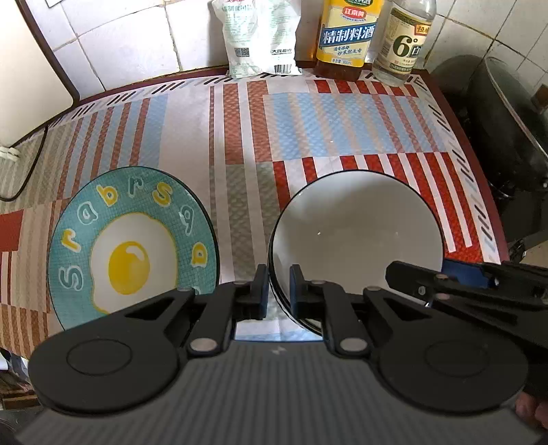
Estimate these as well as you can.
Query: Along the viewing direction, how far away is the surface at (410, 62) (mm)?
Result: ~301 millimetres
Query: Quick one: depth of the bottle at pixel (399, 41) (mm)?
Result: ~274 millimetres
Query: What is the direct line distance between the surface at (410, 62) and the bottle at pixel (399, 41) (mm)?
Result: ~43 millimetres
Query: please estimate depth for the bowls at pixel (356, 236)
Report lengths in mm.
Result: ~171 millimetres
